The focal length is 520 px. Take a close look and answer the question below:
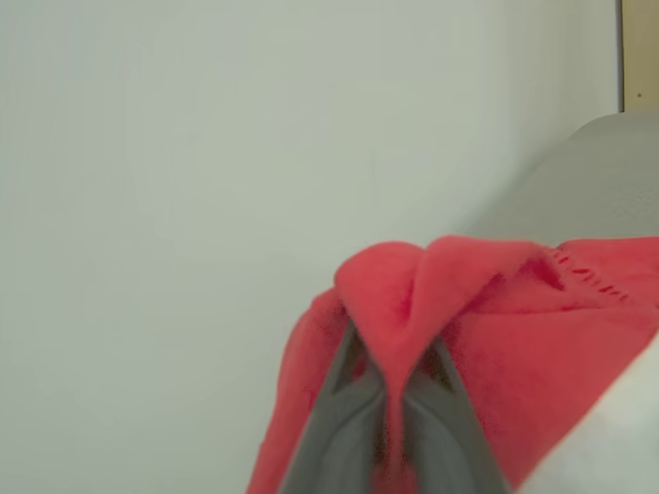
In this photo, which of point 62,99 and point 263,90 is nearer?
point 62,99

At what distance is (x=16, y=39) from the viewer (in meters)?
0.405

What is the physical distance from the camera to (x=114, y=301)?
0.483 m

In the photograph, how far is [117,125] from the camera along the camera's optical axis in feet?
1.535

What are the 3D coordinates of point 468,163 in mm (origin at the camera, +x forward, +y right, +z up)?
(906, 250, 150)

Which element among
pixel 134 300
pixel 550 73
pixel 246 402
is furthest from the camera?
pixel 550 73

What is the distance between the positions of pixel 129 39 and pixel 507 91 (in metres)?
0.751

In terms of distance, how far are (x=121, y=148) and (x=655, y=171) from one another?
79.3 cm

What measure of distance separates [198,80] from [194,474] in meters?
0.399

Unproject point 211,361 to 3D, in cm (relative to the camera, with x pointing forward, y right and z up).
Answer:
(55.6, -12.1, -12.0)

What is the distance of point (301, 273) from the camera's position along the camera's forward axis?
2.101 feet

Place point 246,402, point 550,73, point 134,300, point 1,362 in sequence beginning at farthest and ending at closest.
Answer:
point 550,73, point 246,402, point 134,300, point 1,362

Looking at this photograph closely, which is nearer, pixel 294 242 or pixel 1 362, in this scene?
pixel 1 362

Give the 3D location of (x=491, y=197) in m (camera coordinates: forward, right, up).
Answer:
(0.975, 0.315, 0.095)

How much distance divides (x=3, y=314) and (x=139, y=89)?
21.4 centimetres

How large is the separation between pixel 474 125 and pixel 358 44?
328mm

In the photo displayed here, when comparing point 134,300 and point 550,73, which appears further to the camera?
point 550,73

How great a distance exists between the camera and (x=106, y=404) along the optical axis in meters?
0.482

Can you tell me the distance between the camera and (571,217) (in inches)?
28.84

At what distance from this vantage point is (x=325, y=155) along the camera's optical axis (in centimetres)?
65.3

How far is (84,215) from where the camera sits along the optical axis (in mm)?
457

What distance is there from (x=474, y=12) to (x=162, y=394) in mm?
777

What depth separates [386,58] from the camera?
715mm
